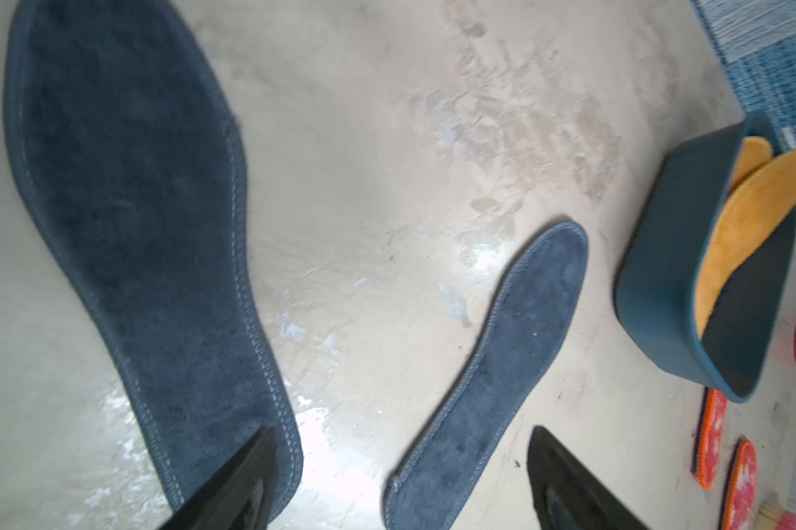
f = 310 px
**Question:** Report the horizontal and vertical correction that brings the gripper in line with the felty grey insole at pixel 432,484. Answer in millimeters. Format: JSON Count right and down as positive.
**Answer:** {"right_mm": 19, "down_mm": 126}

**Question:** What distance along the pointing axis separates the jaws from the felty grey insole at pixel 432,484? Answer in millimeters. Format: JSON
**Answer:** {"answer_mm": 58}

